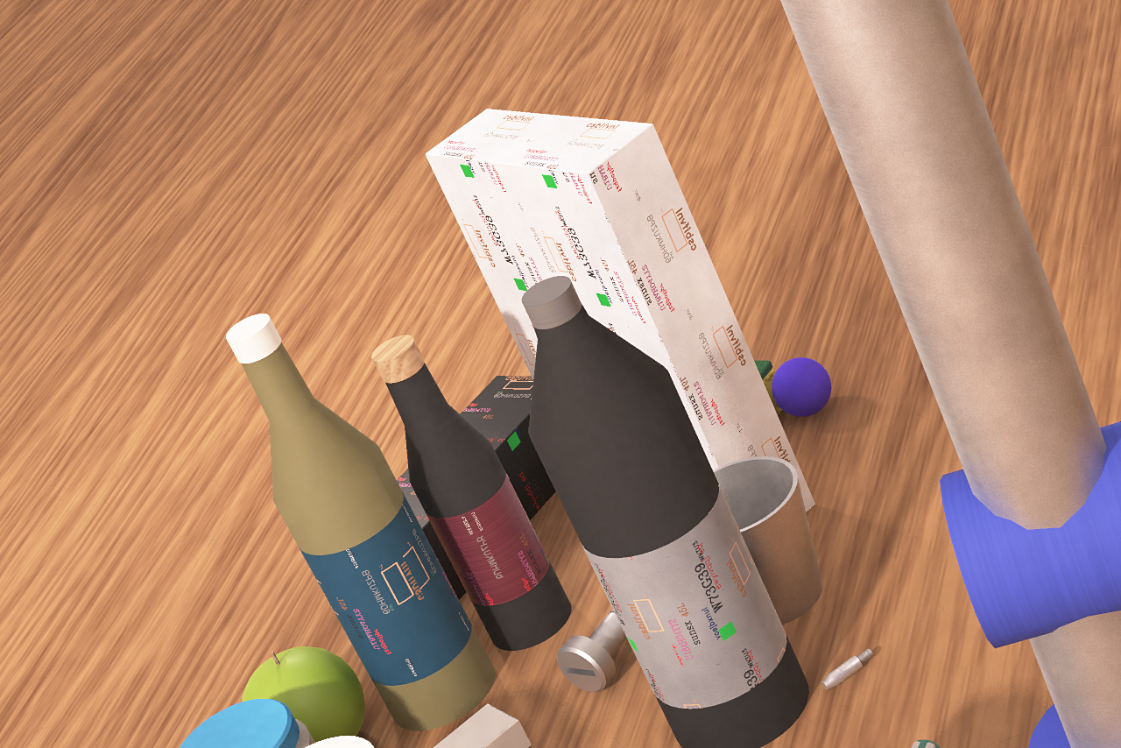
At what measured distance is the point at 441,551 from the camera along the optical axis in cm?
171.7

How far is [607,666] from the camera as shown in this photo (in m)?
1.551

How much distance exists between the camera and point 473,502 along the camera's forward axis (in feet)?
5.216

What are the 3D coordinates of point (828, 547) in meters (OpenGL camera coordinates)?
(0.177, -0.115, -1.601)

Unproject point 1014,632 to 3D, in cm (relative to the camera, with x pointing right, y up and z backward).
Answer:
(22.6, -12.9, -120.4)

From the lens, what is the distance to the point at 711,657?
1.418m

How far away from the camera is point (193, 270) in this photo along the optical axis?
2.494 metres

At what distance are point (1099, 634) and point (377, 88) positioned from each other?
1.674 metres

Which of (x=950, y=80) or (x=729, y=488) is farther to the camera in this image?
(x=729, y=488)

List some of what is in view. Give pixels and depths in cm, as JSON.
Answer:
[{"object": "bottle", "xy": [473, 507], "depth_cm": 159.1}, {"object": "plug", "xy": [846, 669], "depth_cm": 146.9}]

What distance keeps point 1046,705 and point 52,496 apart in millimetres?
1073

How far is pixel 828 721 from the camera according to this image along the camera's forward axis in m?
1.446

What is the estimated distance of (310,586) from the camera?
1.836 meters

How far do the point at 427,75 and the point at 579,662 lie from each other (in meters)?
1.282

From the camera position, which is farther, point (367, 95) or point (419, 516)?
point (367, 95)

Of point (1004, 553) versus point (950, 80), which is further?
point (1004, 553)

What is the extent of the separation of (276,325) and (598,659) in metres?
0.827

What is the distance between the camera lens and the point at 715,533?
1397 mm
